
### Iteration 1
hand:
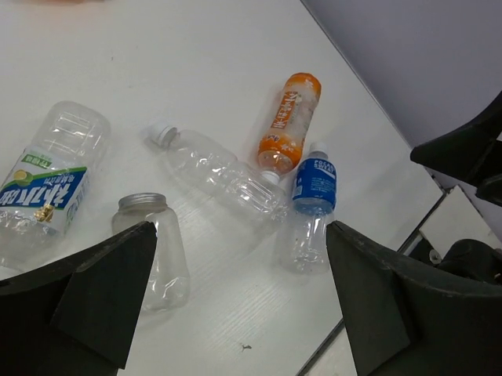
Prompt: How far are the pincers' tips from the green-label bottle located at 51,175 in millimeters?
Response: Around 241 millimeters to the green-label bottle located at 51,175.


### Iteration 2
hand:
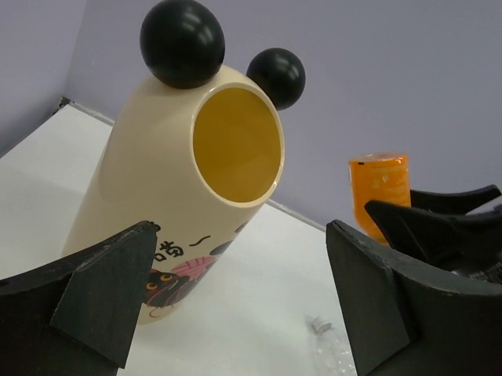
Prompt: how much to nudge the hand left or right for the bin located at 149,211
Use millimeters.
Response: That's 96 millimeters to the left.

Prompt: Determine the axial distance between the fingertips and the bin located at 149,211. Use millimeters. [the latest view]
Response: The bin located at 149,211 is 94 millimeters ahead.

